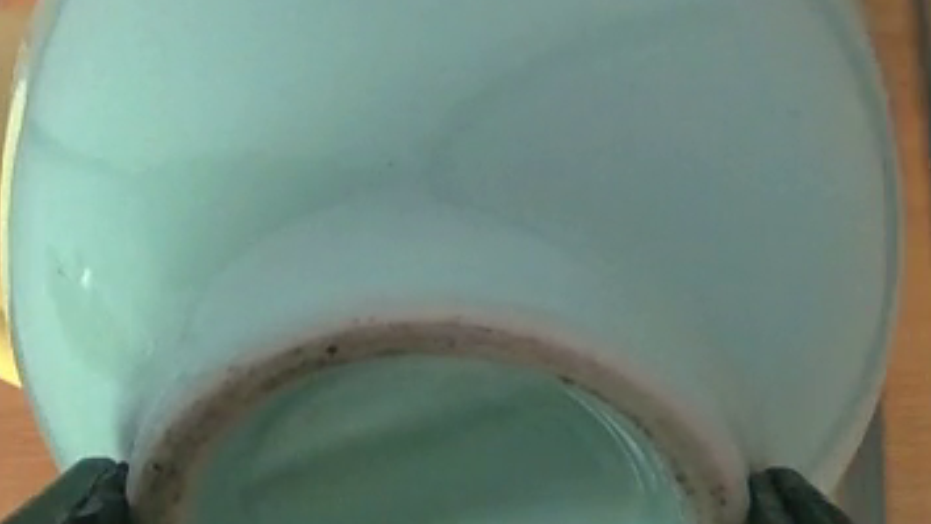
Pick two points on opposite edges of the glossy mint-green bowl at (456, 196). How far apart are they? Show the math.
Real size ≈ 9.0 cm
Edge pixels: (9, 260), (898, 260)
Apparent size = 898 - 9 = 889 px
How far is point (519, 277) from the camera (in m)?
0.078
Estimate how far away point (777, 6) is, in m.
0.098
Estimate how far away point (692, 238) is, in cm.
9.1
